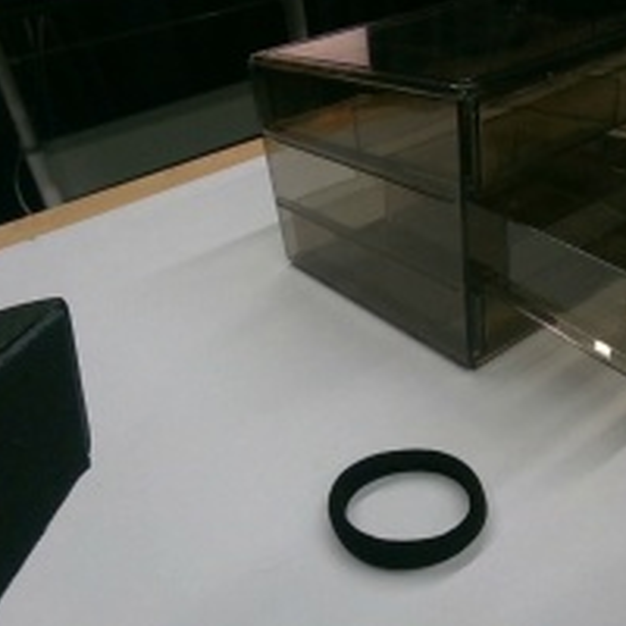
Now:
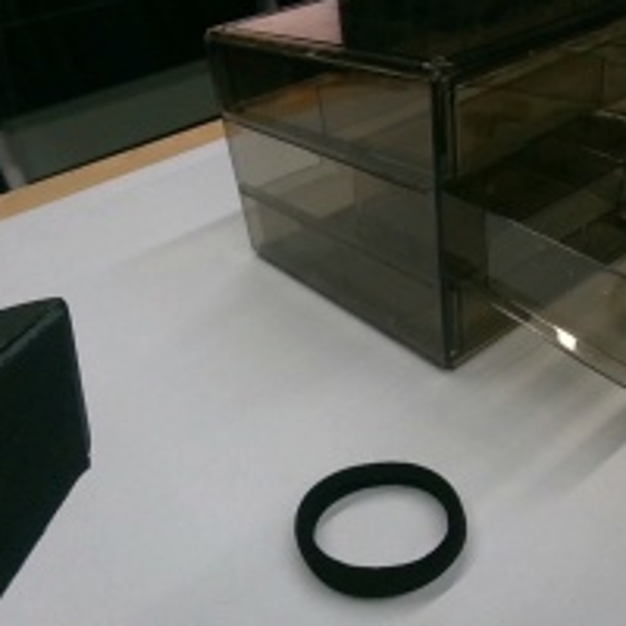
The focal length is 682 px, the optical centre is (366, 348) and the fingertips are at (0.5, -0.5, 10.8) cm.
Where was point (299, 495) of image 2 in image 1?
[331, 479]
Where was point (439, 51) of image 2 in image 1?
[466, 73]
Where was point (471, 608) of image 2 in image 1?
[490, 580]
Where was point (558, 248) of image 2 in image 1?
[578, 255]
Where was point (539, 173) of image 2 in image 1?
[560, 189]
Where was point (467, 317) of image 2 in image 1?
[490, 320]
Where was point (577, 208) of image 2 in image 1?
[594, 219]
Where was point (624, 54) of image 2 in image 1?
out of view
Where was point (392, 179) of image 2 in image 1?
[421, 190]
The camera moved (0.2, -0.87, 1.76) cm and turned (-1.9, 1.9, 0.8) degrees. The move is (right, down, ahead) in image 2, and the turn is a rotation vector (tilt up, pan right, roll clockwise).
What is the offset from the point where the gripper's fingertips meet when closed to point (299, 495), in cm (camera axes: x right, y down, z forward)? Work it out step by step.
In image 1: (331, 479)
Lens distortion: small
Without the rotation = (331, 479) rotated by (1.9, -1.9, -0.8) degrees = (310, 457)
Disparity in y = 457 - 495 = -38 px
Pixels from centre = 457 - 348 = 109 px
Depth = (focal length × move down - pixels from centre × move ahead) / disparity = (682 × (-0.87) - 109 × 1.76) / (-38) = (-593.34 - 191.84) / (-38) = -785.18 / (-38) = 20.7 cm
Right of the camera = (x - centre x) × depth / focal length = (299 - 366) × 20.7 / 682 = -2.0 cm
Down from the camera = (y - centre y) × depth / focal length = (495 - 348) × 20.7 / 682 = 4.5 cm
Offset = (right, down, depth) - fingertips = (-2.0, 4.5, 20.7) - (0.5, -0.5, 10.8) = (-2.5, 5.0, 9.9) cm
Would the fingertips close on that exact spot? no
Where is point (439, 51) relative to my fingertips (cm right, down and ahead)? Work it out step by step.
In image 1: (466, 73)
Lens distortion: small
Without the rotation = (466, 73) rotated by (1.9, -1.9, -0.8) degrees = (440, 46)
Disparity in y = 46 - 51 = -5 px, too small to triangulate
Depth ≈ 19.6 cm
Right of the camera = (x - centre x) × depth / focal length = (439 - 366) × 19.6 / 682 = 2.1 cm
Down from the camera = (y - centre y) × depth / focal length = (51 - 348) × 19.6 / 682 = -8.5 cm
Offset = (right, down, depth) - fingertips = (2.1, -8.5, 19.6) - (0.5, -0.5, 10.8) = (1.6, -8.0, 8.8) cm
Would the fingertips close on that exact spot? no
